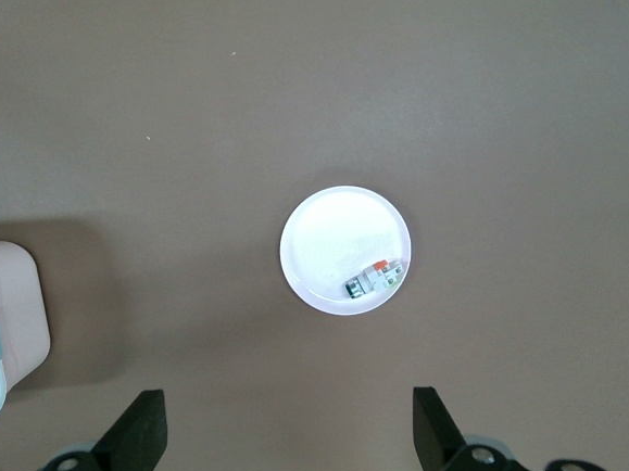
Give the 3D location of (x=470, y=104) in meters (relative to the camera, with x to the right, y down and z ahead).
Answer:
(0.216, -0.181, 0.580)

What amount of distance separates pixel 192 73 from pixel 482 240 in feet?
1.55

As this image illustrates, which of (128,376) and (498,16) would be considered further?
(128,376)

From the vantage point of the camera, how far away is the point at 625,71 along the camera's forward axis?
57.1cm

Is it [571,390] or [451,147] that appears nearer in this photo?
[451,147]

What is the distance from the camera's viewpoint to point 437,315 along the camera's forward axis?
24.31 inches

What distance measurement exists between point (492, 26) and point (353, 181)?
0.28m

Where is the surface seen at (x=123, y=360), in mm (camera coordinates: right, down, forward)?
(-290, 191, 634)

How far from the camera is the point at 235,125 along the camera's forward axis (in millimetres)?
589

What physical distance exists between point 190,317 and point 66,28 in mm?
436

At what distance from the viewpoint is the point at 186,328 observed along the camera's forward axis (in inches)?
24.63

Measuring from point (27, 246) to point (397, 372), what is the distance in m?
0.58

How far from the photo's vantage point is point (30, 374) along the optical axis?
639 mm

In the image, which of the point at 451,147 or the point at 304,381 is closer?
the point at 451,147

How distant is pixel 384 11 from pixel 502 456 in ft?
1.93

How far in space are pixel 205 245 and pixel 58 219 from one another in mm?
218

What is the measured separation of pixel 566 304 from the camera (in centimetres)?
61.2

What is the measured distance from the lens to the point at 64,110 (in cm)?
59.0

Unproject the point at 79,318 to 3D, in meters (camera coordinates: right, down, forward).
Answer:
(-0.352, 0.125, 0.626)

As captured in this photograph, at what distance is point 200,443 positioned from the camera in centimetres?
64.9

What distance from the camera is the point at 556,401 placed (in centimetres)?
63.1
